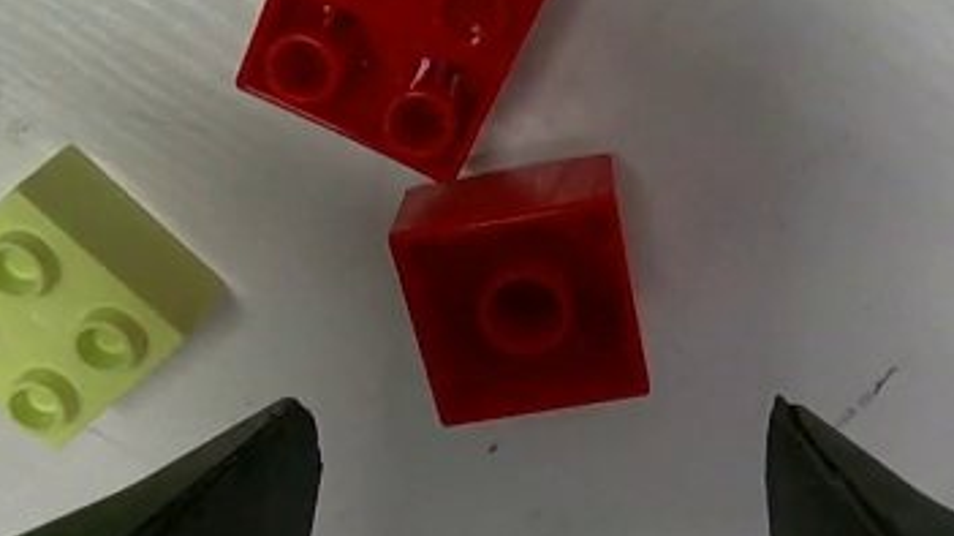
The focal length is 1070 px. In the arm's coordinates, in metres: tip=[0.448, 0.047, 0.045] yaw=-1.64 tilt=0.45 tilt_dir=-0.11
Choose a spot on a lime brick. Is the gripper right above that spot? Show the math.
Lime brick: at (69, 295)
Going straight down, the gripper lands at: (541, 391)
Error right in the image: about -0.068 m
Error up in the image: about 0.014 m
Image right, in the arm's axes = (cos(yaw), sin(yaw)) = (cos(-1.64), sin(-1.64)) = (-0.069, -0.998)
Image up, in the arm's axes = (-sin(yaw), cos(yaw)) = (0.998, -0.069)
Move = error right * image right + error up * image up = -0.068 * (-0.069, -0.998) + 0.014 * (0.998, -0.069) = (0.019, 0.067) m
Goal = tip + move = (0.448, 0.047) + (0.019, 0.067) = (0.467, 0.114) m
Distance to move = sqrt(0.019^2 + 0.067^2) = 0.070 m
Lined up (within 0.02 m)? 0.070 >= 0.02, so no
